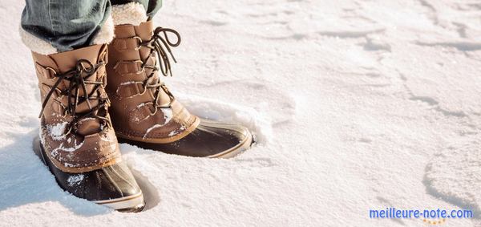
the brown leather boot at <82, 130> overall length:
0.29 m
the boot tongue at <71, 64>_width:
0.07 m
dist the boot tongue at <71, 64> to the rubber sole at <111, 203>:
0.26 m
